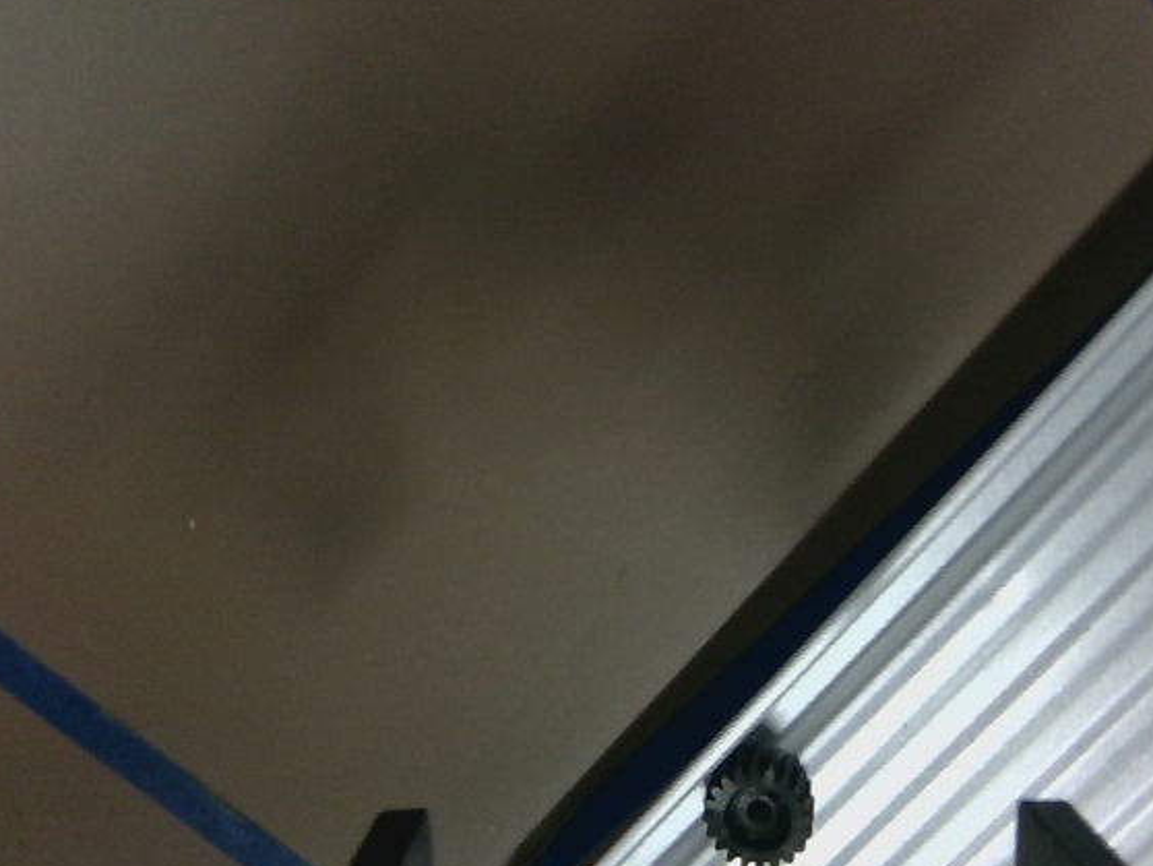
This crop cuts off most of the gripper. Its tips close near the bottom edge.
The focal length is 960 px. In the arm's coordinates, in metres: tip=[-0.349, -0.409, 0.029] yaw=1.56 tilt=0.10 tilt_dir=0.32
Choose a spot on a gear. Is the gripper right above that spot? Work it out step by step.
Gear: at (759, 796)
Spot straight below the gripper: (698, 723)
Error right in the picture ≈ 0.010 m
Error up in the picture ≈ -0.010 m
Picture right, in the arm's axes = (cos(yaw), sin(yaw)) = (cos(1.56), sin(1.56)) = (0.011, 1.000)
Picture up, in the arm's axes = (-sin(yaw), cos(yaw)) = (-1.000, 0.011)
Move = error right * picture right + error up * picture up = 0.010 * (0.011, 1.000) + (-0.010) * (-1.000, 0.011) = (0.010, 0.010) m
Target = tip + move = (-0.349, -0.409) + (0.010, 0.010) = (-0.339, -0.399) m
Distance to move = sqrt(0.010^2 + 0.010^2) = 0.014 m
Lined up (within 0.02 m)? 0.014 < 0.02, so yes
